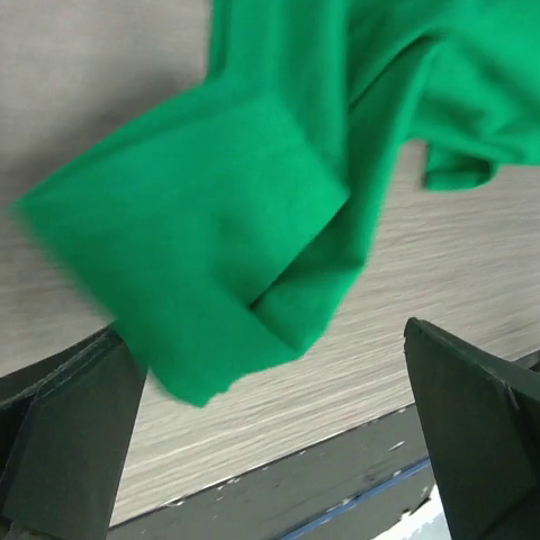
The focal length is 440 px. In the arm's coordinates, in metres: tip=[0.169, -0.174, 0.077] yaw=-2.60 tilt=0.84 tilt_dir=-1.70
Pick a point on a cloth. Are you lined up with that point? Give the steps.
Cloth: pixel (214, 224)
Spot straight below the gripper: (234, 303)
Offset right in the image ~ -0.007 m
Offset up in the image ~ 0.031 m
Image right, in the arm's axes = (cos(yaw), sin(yaw)) = (cos(-2.60), sin(-2.60)) = (-0.857, -0.516)
Image up, in the arm's axes = (-sin(yaw), cos(yaw)) = (0.516, -0.857)
Move = offset right * image right + offset up * image up = -0.007 * (-0.857, -0.516) + 0.031 * (0.516, -0.857) = (0.022, -0.023) m
Goal = tip + move = (0.169, -0.174) + (0.022, -0.023) = (0.191, -0.197) m
Distance to move = sqrt(0.022**2 + (-0.023)**2) = 0.032 m
Lined up (within 0.02 m)? 0.032 >= 0.02, so no
